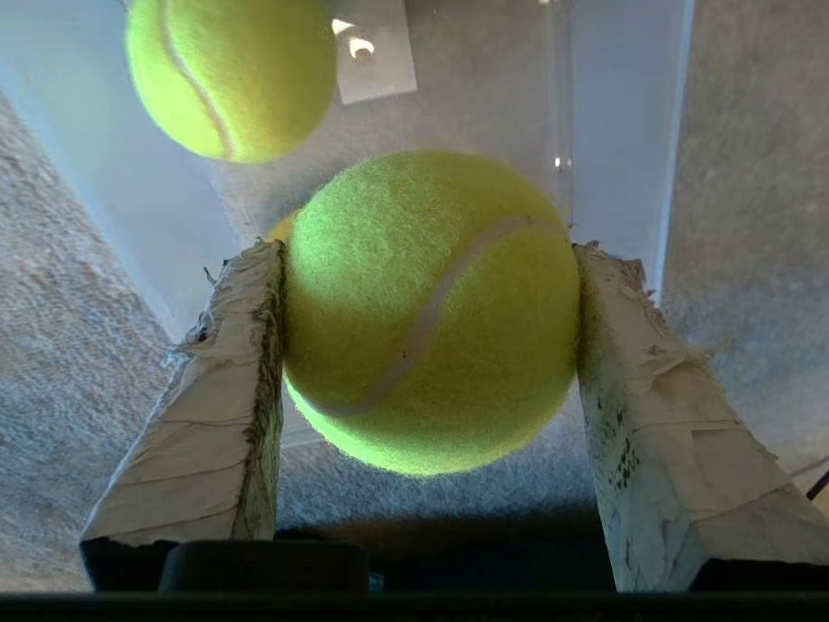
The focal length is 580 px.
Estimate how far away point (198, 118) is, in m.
0.176
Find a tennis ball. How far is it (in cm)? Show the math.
Pixel: (228, 30)
Opposite edges: (129, 65), (334, 65)
Size in the image = 334 - 129 = 205 px
True size ≈ 6.1 cm
Depth = focal length * true size / size in the image = 580 * 6.1 / 205 = 17.3 cm
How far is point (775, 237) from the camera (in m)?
0.288
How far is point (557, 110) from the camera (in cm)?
24.0
